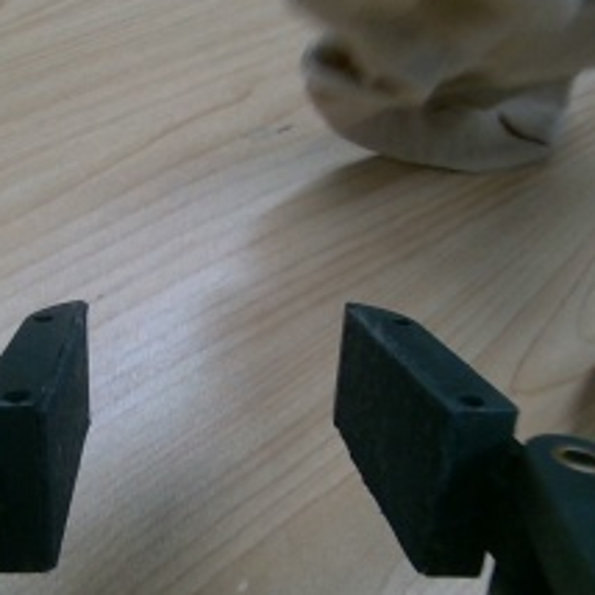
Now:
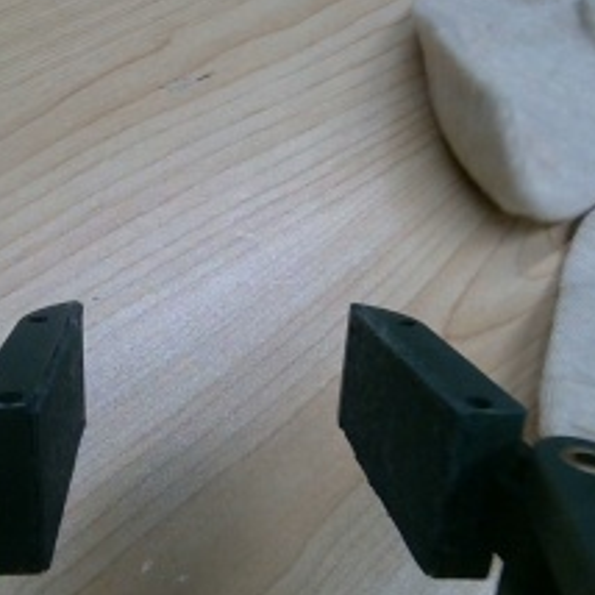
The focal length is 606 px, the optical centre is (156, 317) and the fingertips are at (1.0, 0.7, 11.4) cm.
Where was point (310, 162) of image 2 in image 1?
[385, 217]
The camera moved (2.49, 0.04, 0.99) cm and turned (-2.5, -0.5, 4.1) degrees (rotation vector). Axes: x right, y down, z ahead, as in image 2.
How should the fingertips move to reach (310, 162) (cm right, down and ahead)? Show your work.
In image 1: (385, 217)
Lens distortion: small
Without the rotation = (385, 217) rotated by (2.5, 0.5, -4.1) degrees = (384, 173)
Parallax in x = 384 − 310 = 74 px
Pixels from centre = 384 − 156 = 228 px
Depth = (focal length × move right − pixels from centre × move ahead) ÷ parallax = (606 × 2.49 − 228 × 0.99) ÷ 74 = (1508.94 − 225.72) ÷ 74 = 1283.22 ÷ 74 = 17.3 cm
Right of the camera = (x − centre x) × depth ÷ focal length = (310 − 156) × 17.3 ÷ 606 = 4.4 cm
Down from the camera = (y − centre y) × depth ÷ focal length = (162 − 317) × 17.3 ÷ 606 = -4.4 cm
Offset = (right, down, depth) − fingertips = (4.4, -4.4, 17.3) − (1.0, 0.7, 11.4) = (3.4, -5.1, 5.9) cm
Would closing now pinch that exact spot? no
